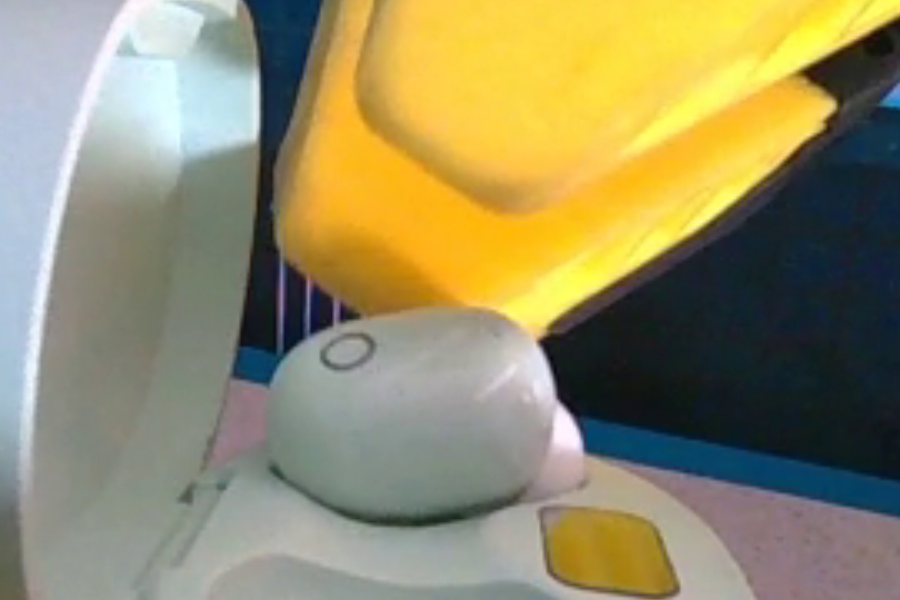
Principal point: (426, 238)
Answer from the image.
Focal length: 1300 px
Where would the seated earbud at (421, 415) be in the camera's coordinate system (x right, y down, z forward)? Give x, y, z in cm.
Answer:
[0.0, 1.2, 8.5]
